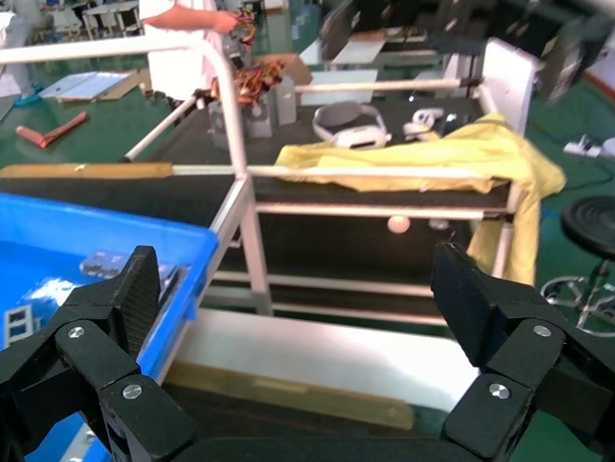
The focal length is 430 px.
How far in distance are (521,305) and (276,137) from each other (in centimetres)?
140.0

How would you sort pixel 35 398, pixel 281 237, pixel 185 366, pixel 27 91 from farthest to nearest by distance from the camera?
pixel 27 91
pixel 281 237
pixel 185 366
pixel 35 398

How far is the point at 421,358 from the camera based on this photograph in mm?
724

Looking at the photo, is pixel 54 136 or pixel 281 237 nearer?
pixel 281 237

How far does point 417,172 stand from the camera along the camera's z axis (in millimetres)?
1095

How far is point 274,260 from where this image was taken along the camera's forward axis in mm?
1548

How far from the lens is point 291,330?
2.512 feet

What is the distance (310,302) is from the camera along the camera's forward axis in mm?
1483

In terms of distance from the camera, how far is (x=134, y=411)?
7.8 cm

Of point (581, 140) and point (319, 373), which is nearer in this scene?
point (319, 373)

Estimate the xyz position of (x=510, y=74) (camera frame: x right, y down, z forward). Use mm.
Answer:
(839, -650, 1875)

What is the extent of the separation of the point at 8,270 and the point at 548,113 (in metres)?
4.011

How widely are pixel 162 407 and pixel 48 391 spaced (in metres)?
0.035

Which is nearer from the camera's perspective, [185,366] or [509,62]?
[185,366]

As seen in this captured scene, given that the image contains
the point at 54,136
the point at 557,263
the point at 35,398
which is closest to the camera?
the point at 35,398

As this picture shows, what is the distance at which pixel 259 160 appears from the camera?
4.371ft

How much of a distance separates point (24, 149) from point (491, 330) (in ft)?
14.591

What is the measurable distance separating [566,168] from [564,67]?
10.151 feet

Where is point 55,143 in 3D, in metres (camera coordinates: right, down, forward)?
(-2.325, -0.812, 3.781)

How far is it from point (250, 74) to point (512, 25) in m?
1.322

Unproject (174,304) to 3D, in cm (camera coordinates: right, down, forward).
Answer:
(-13.0, 7.2, 41.1)

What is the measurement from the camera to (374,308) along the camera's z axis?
1445 mm

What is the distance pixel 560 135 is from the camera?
3.304m
